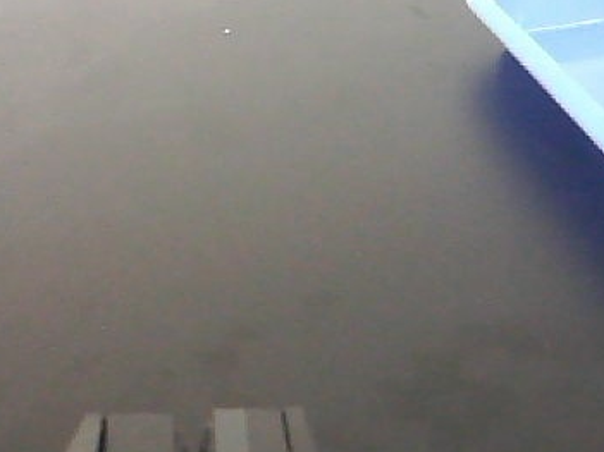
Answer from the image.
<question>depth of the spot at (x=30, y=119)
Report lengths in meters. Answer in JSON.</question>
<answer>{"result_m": 0.490}</answer>
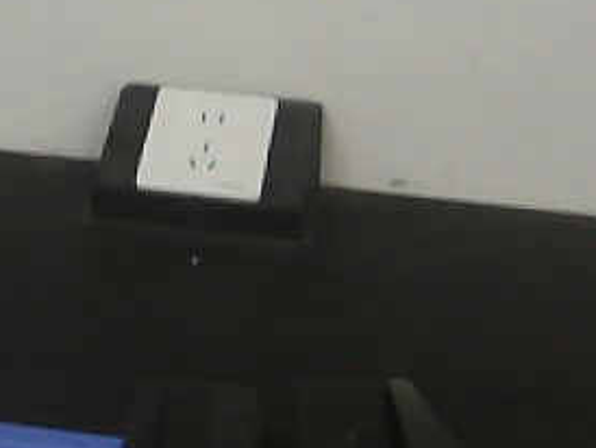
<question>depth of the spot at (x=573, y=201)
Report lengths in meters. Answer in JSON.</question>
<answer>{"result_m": 0.791}</answer>
